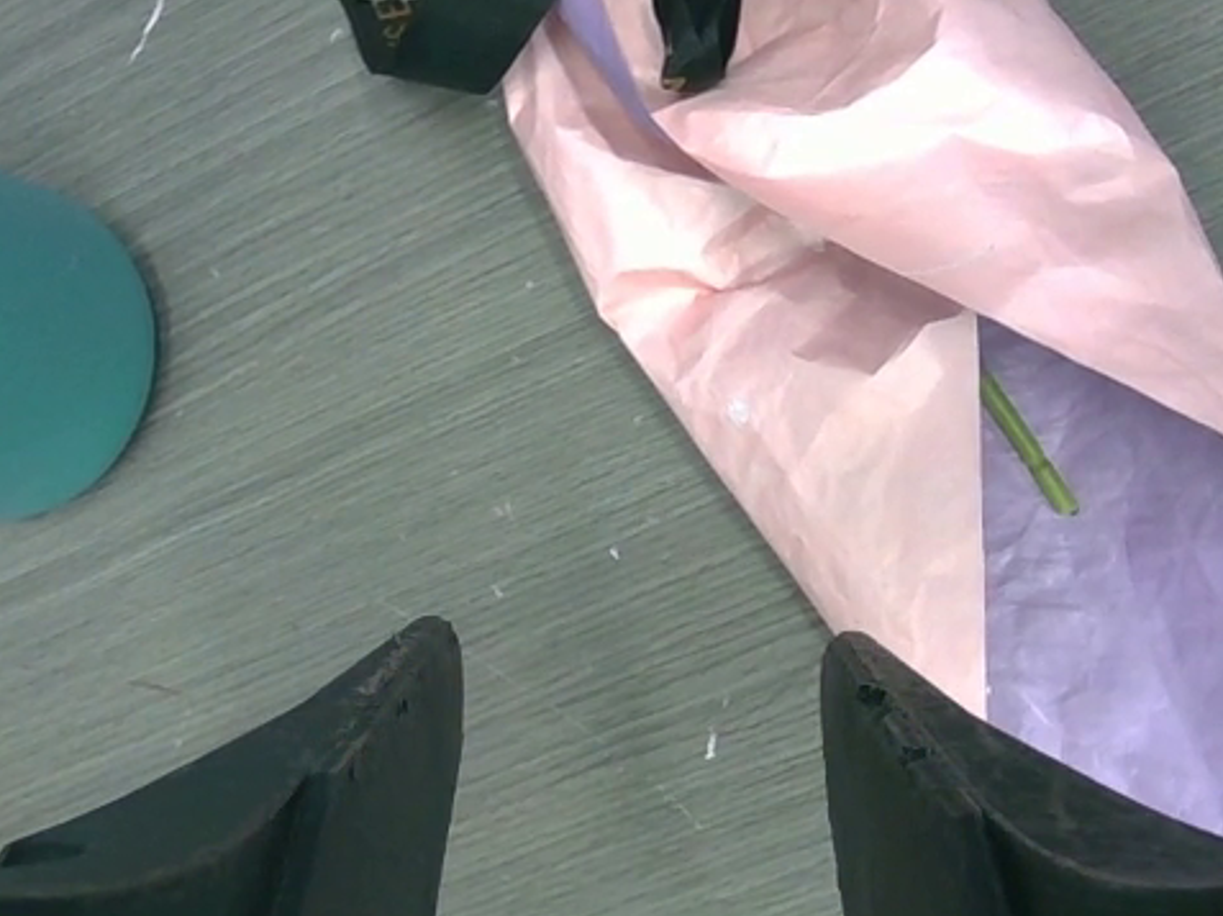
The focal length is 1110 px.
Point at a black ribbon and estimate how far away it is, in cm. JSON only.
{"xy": [447, 37], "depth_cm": 27.5}
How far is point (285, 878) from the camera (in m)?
0.079
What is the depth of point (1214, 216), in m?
0.276
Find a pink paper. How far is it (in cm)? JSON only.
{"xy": [867, 216], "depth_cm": 23.4}
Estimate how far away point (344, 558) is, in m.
0.316
